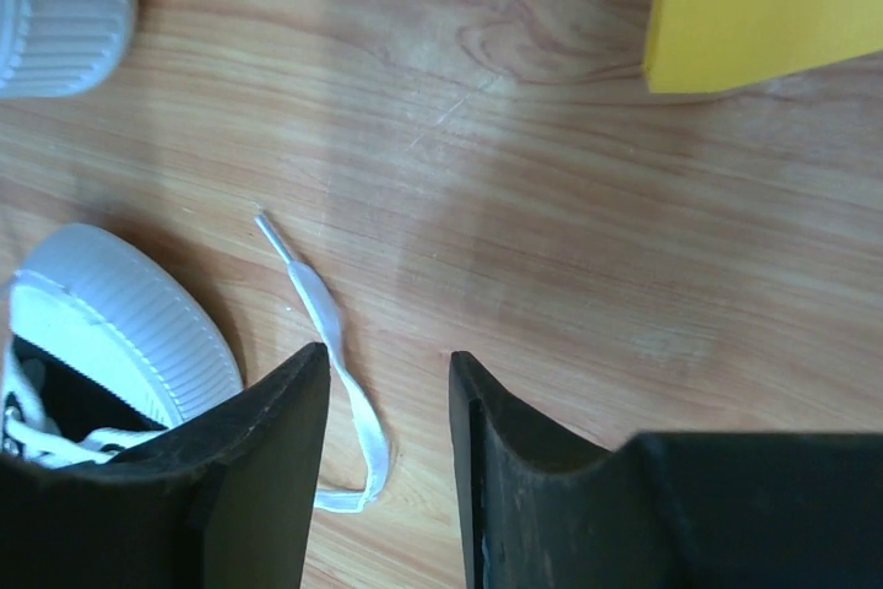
<question>Using a heat-style depth colormap where near is light and far is dark, would the shoe located at (x=119, y=367) or the yellow block located at (x=725, y=43) be the darker patch? Answer the shoe located at (x=119, y=367) or the yellow block located at (x=725, y=43).</question>
<answer>The shoe.</answer>
<question>Would the yellow block located at (x=725, y=43) need a longer hook than the shoe located at (x=119, y=367) to pull it in to the camera?</question>
<answer>No.</answer>
<question>Suppose the yellow block located at (x=725, y=43) gets carried past the shoe located at (x=119, y=367) to its far side. Would it go right or left across the image?</question>
<answer>Left.</answer>
<question>Suppose the right side of the image were blacked out. Would the shoe located at (x=119, y=367) be hidden?</question>
<answer>No.</answer>
